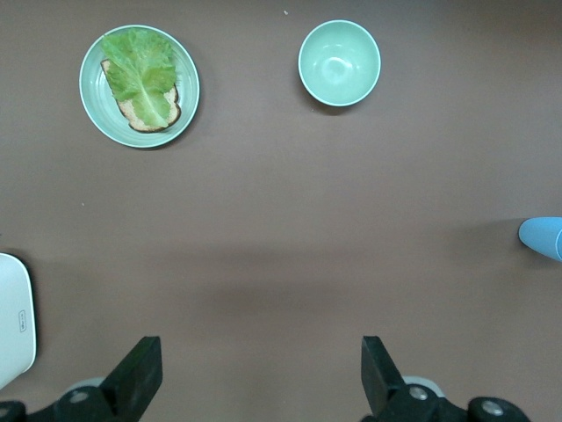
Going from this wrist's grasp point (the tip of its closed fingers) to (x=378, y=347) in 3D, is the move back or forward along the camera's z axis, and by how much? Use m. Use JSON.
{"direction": "back", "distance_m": 0.029}

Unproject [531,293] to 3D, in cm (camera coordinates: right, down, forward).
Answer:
(49.4, 15.6, 67.2)

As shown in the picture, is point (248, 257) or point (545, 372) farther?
point (545, 372)

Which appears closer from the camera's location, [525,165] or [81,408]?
[81,408]

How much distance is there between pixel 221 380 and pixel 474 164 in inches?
25.18

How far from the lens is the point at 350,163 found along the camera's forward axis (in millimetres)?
625

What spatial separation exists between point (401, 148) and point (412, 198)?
0.313ft

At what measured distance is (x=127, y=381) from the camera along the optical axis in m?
0.118

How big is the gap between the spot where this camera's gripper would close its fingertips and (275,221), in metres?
0.471

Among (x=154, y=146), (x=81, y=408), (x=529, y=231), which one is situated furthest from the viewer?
(x=529, y=231)

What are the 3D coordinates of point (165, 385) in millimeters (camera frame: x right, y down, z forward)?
(-233, 337, 667)

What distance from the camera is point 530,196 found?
0.646 metres

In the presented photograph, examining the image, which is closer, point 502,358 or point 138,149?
point 138,149

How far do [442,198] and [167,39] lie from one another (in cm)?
56.4

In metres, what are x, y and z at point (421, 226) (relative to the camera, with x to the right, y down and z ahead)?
(0.263, 0.022, 0.645)

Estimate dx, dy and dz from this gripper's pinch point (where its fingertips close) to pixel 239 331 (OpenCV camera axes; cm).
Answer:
(-7.6, 16.4, 49.3)

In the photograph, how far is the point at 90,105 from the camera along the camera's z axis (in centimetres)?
57.5

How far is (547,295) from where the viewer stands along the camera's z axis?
0.674m

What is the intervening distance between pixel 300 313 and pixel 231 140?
1.152 feet

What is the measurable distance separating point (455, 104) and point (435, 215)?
8.17 inches

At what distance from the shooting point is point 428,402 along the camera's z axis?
9.9cm

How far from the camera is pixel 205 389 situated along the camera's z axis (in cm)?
67.0

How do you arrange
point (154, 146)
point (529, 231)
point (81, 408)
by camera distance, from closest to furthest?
point (81, 408) < point (154, 146) < point (529, 231)

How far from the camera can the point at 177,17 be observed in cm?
58.0

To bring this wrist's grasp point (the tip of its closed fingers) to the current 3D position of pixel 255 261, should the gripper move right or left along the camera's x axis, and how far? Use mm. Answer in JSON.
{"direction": "left", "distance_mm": 44}

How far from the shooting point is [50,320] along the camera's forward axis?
0.641 meters

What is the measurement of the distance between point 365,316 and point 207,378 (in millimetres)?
334
